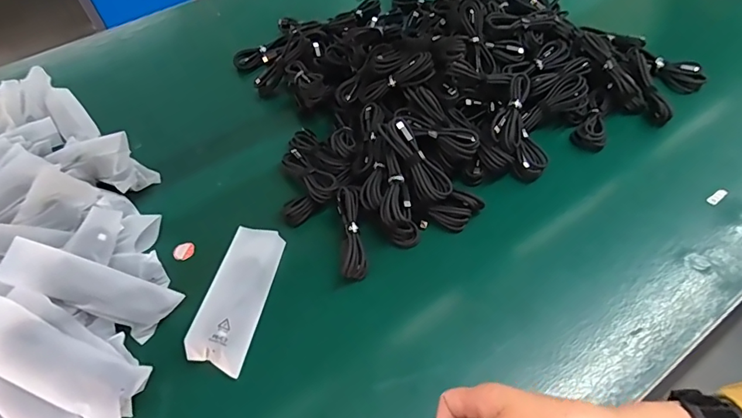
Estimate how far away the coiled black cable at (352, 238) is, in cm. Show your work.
Edges: (348, 185), (355, 280)
Actual span: about 10.9 cm
Span in pixels = sqrt((355 - 348)^2 + (280 - 185)^2) = 95 px
Focal length: about 450 px
Distance = focal length * actual span / span in pixels = 450 * 10.9 / 95 = 51.6 cm
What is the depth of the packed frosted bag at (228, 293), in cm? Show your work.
Edges: (261, 229), (211, 363)
Actual span: about 15.1 cm
Span in pixels = sqrt((261 - 211)^2 + (363 - 229)^2) = 143 px
Distance = focal length * actual span / span in pixels = 450 * 15.1 / 143 = 47.5 cm
